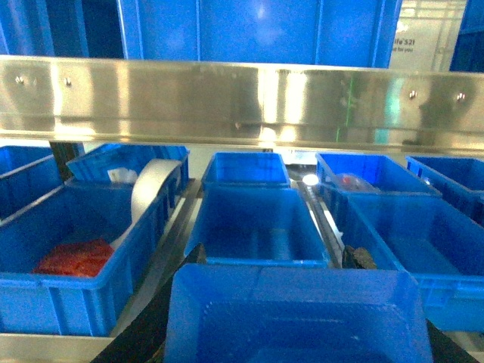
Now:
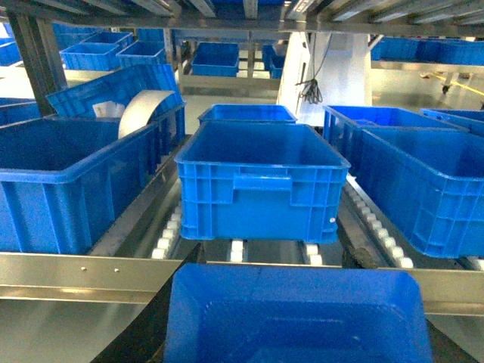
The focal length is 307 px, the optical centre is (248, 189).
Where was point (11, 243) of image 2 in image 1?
[53, 329]
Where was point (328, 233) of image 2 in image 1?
hidden
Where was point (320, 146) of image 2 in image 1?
[307, 223]
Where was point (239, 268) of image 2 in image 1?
on the gripper
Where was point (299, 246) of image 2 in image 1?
hidden
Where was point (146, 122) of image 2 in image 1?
[156, 194]
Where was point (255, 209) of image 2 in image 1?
hidden
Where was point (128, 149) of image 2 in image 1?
[142, 228]
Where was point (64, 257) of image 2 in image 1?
[96, 339]
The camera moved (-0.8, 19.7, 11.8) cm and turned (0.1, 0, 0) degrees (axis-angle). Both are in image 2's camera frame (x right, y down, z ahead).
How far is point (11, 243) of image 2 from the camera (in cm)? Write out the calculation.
In image 1: (53, 329)
Lens distortion: small
Corrected for the turn = (53, 329) rotated by (-0.1, 0, 0) degrees = (53, 330)
Shift in y = 330 - 243 = 87 px
Pixels from centre = 330 - 189 = 141 px
Depth = (focal length * move down - pixels from centre * move ahead) / shift = (307 * 19.7 - 141 * 11.8) / 87 = (6047.9 - 1663.8) / 87 = 4384.1 / 87 = 50.4 cm
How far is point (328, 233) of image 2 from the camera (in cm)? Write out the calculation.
In image 1: hidden, so can't triangulate
Estimated depth ≈ 58.9 cm
